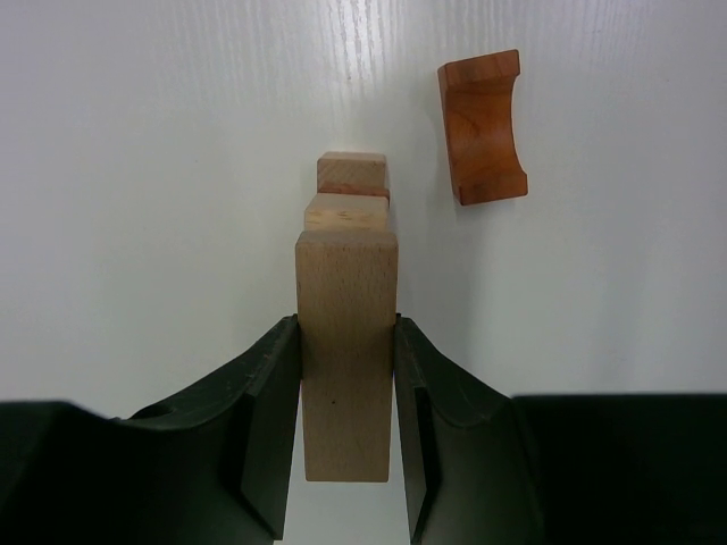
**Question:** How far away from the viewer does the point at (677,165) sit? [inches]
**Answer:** In camera coordinates, the point at (677,165) has a depth of 8.5 inches.

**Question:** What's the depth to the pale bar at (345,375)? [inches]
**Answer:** The distance from the camera to the pale bar at (345,375) is 5.4 inches.

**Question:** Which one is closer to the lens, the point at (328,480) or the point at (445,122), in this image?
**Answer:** Between the point at (445,122) and the point at (328,480), the nearer to the camera turns out to be the point at (328,480).

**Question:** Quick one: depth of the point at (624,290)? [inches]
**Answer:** From the viewpoint of this photo, the point at (624,290) is 9.4 inches away.

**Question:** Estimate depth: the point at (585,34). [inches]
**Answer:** The scene depth at the point at (585,34) is 7.8 inches.

